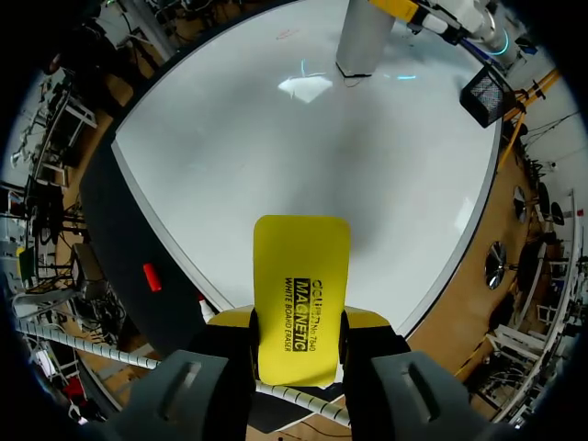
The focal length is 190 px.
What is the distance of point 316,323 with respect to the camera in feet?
0.28

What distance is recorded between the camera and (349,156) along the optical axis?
0.20 metres

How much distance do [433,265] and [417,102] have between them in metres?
0.23

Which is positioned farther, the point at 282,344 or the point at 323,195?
the point at 323,195

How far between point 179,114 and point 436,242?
393 mm

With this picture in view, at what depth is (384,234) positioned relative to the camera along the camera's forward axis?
19.0 cm

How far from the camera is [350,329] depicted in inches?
2.95

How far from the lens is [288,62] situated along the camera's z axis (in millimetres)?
216

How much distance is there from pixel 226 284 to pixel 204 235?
0.06 meters

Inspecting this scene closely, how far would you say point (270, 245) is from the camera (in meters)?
0.09

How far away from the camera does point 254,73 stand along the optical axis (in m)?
0.22

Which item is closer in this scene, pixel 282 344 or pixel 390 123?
pixel 282 344

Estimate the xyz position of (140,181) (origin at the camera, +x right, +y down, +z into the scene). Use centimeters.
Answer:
(-23.7, -6.5, 21.1)

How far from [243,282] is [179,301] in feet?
0.34

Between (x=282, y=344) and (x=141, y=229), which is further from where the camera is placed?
(x=141, y=229)

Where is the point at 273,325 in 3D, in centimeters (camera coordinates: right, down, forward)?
(-1.2, 4.9, 8.5)

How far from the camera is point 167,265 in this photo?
0.20 meters
